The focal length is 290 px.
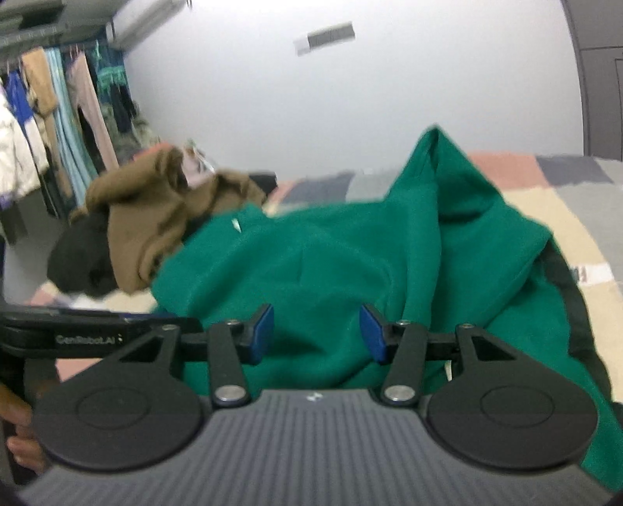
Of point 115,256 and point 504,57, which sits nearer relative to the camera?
point 115,256

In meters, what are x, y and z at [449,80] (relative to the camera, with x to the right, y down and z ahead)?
(0.686, -0.843, 1.222)

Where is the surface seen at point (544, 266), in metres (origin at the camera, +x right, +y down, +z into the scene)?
(0.222, 0.022, 0.220)

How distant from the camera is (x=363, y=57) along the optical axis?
1289 mm

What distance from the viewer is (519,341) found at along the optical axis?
167 millimetres

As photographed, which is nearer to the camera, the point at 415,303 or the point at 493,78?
the point at 415,303

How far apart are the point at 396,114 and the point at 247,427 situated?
1.60 meters

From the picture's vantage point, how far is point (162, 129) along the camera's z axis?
6.088ft

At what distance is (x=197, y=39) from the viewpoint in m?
1.43

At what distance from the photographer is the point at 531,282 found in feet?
0.71

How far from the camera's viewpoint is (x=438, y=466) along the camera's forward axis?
0.04 metres

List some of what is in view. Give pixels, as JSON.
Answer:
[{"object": "rack", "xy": [51, 129]}]

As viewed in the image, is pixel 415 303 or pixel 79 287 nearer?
pixel 415 303

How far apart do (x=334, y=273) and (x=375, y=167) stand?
4.760ft

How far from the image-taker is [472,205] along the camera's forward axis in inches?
13.25

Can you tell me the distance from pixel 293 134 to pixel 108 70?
1331 millimetres

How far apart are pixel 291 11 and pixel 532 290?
67.10 inches

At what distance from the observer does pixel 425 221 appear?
10.36 inches
